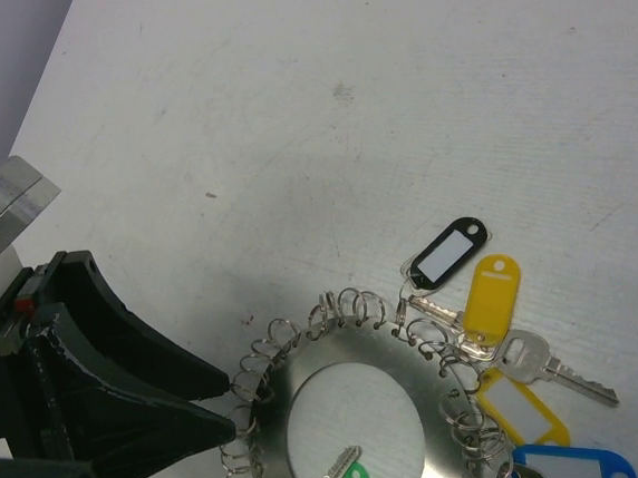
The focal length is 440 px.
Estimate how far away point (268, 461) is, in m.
0.260
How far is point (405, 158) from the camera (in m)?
0.262
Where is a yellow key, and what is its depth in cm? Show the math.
Location: (495, 281)
Endpoints: (481, 345), (502, 256)
Span in the image = sqrt((502 - 481)**2 + (345 - 256)**2) = 91 px
True span ~ 4.6 cm
Depth = focal length * true span / span in the image = 440 * 4.6 / 91 = 22.2 cm
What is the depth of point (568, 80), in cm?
22.5
